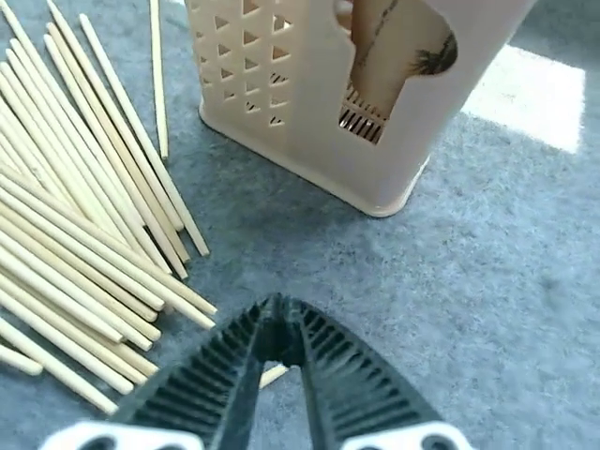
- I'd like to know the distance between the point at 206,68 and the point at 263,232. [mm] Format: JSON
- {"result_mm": 92}
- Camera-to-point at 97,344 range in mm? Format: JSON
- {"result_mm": 198}
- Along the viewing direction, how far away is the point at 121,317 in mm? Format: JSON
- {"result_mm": 201}
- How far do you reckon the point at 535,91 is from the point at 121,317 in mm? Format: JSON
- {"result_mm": 316}
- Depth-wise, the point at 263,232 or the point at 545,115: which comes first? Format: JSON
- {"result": "point at 263,232"}
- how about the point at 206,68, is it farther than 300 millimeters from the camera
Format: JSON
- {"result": false}
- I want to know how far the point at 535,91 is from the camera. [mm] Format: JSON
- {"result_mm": 316}
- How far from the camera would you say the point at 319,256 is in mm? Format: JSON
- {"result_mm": 237}
